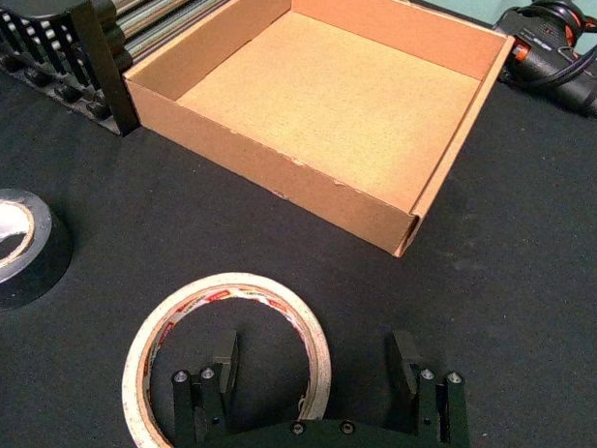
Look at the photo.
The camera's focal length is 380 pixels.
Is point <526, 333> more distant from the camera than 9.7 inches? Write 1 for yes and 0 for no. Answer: 0
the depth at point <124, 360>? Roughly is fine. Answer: ~7 inches.
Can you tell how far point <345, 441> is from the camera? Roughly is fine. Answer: ~4 inches.
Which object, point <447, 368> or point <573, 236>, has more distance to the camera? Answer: Point <573, 236>.
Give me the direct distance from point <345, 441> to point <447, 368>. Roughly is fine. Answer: ~4 inches.
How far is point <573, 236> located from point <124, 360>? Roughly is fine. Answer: ~10 inches.
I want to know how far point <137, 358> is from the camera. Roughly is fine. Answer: ~7 inches.
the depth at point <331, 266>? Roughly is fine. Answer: ~8 inches.
